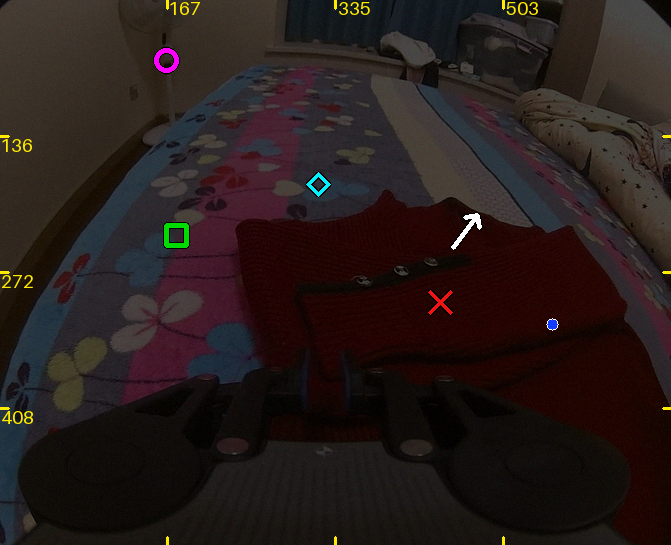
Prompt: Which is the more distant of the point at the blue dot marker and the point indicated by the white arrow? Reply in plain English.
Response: Farther: the point indicated by the white arrow

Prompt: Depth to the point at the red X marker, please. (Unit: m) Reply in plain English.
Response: Roughly 0.245m.

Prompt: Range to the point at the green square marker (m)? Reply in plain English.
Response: Somewhere near 0.311m.

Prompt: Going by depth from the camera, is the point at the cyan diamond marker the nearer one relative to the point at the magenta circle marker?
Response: yes

